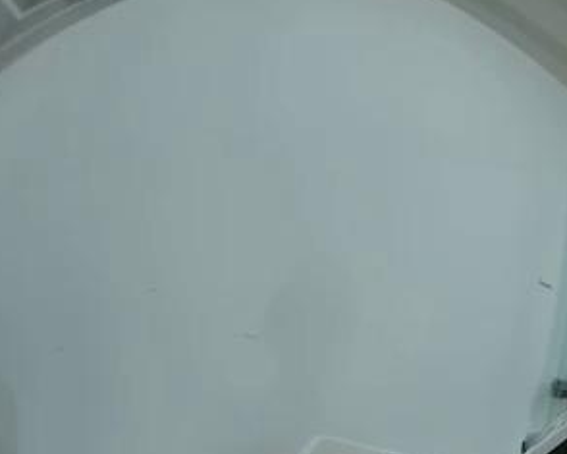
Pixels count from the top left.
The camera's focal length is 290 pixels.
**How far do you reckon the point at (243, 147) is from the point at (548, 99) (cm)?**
About 148.3 centimetres, straight-line.

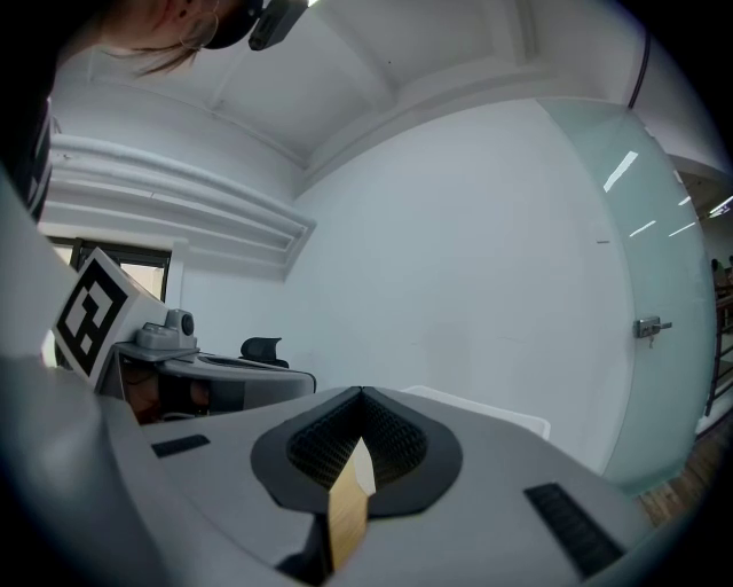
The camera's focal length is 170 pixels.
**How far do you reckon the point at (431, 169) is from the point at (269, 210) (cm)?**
About 127.8 centimetres, straight-line.

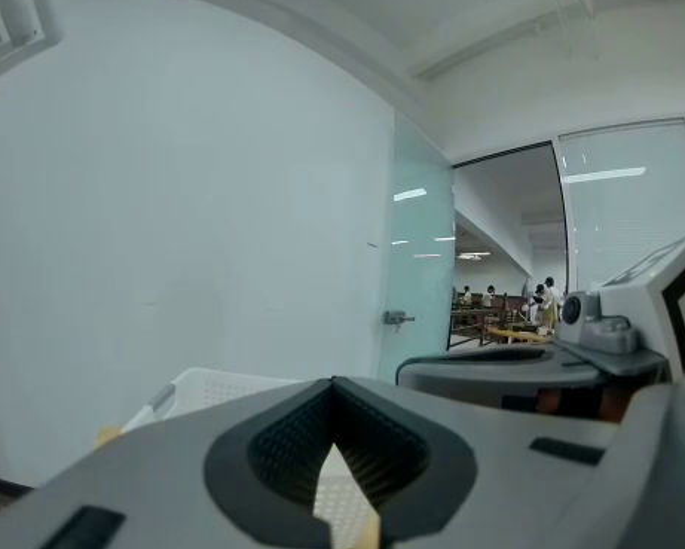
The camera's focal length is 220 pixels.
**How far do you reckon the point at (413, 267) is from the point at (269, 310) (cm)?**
About 111.2 centimetres, straight-line.

